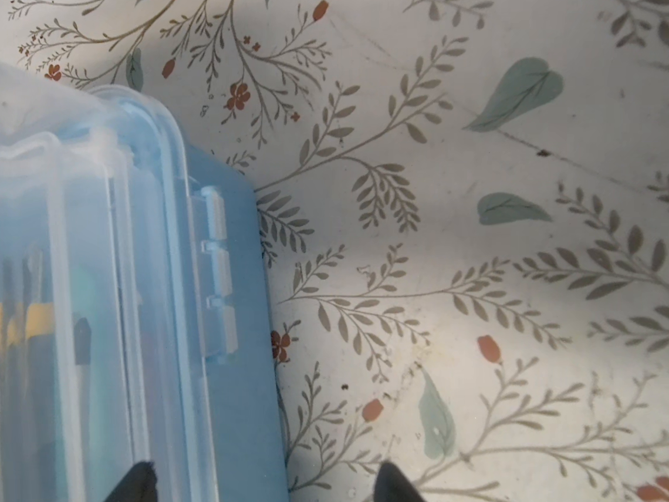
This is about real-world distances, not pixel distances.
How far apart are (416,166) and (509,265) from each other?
4.9cm

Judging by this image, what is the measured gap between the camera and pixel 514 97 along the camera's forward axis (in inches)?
6.32

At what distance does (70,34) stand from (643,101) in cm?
28.4

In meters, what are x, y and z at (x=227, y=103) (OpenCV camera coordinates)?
(-0.054, -0.069, 0.192)

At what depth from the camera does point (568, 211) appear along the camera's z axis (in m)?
0.155

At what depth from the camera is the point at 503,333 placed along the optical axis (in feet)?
0.517

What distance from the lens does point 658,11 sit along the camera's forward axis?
0.496 feet

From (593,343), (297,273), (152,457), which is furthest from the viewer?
(297,273)

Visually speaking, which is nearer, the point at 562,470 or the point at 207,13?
the point at 562,470

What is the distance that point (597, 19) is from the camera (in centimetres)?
15.5

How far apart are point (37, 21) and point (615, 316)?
1.105 ft

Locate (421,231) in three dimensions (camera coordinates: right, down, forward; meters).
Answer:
(0.033, -0.007, 0.166)

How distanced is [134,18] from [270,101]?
0.103 meters

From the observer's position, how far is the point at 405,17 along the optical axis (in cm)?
17.2

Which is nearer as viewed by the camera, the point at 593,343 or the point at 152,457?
the point at 152,457

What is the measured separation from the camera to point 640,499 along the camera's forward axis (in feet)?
0.479

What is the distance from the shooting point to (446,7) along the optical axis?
168 millimetres

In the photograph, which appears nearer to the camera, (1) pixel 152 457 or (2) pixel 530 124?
(1) pixel 152 457

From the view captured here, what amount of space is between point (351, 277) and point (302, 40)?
0.340 feet

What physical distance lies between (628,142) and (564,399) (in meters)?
0.084

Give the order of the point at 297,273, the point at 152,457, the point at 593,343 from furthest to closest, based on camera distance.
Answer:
1. the point at 297,273
2. the point at 593,343
3. the point at 152,457

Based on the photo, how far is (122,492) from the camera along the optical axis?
74 millimetres

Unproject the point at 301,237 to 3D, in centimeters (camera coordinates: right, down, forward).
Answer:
(-1.6, -0.6, 17.9)
